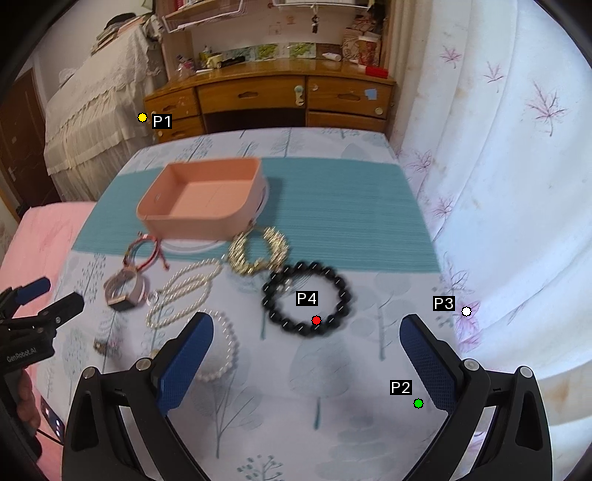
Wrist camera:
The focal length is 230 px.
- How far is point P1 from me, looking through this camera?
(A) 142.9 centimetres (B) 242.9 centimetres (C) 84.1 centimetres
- (C) 84.1 centimetres
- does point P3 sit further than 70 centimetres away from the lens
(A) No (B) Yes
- (A) No
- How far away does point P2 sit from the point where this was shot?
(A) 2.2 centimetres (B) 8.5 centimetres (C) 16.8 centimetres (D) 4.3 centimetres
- (C) 16.8 centimetres
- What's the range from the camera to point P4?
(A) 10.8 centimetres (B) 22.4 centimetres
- (B) 22.4 centimetres
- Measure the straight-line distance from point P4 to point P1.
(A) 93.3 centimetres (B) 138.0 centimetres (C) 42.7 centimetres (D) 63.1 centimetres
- (B) 138.0 centimetres
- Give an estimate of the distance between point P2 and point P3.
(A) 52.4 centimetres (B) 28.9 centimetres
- (B) 28.9 centimetres
